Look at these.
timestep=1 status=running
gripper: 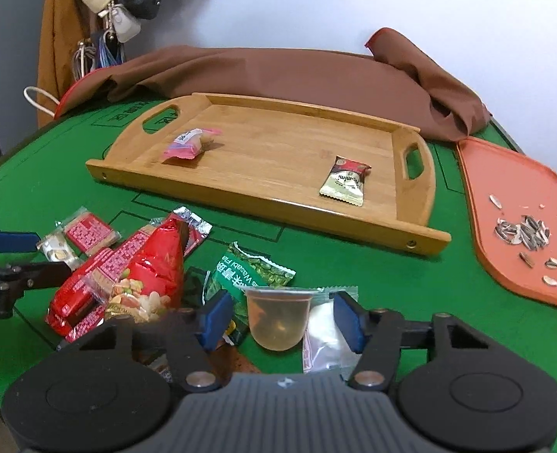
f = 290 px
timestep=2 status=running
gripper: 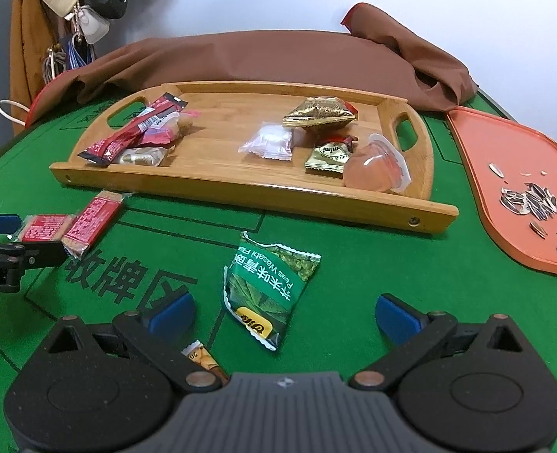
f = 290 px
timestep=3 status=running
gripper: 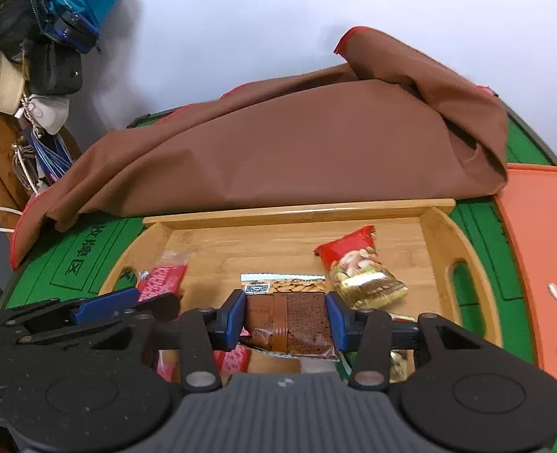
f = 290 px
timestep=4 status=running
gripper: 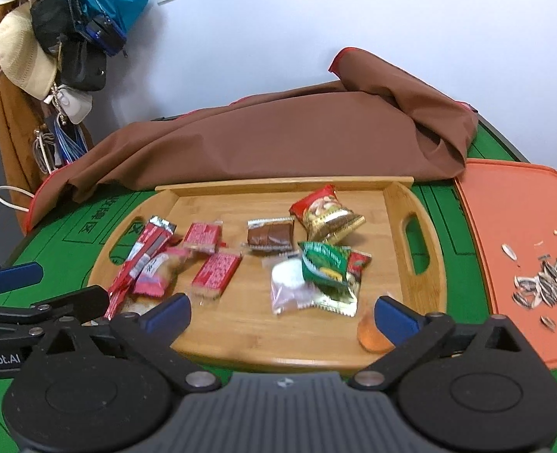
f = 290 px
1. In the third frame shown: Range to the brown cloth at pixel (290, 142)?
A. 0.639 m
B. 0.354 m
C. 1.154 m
B.
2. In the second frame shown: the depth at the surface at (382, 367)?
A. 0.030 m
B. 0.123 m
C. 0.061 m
C.
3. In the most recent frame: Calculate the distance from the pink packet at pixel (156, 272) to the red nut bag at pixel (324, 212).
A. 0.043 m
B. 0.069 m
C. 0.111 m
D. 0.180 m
D.
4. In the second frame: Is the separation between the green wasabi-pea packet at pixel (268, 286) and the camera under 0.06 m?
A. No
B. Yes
A.
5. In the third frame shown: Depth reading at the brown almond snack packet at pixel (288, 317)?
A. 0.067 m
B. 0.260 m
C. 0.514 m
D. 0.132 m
D.
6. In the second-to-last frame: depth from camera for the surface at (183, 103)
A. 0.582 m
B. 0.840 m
B.
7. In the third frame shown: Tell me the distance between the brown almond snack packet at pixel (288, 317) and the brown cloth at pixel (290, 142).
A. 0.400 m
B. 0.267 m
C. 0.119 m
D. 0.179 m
B.
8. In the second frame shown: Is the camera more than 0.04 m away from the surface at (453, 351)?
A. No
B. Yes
B.
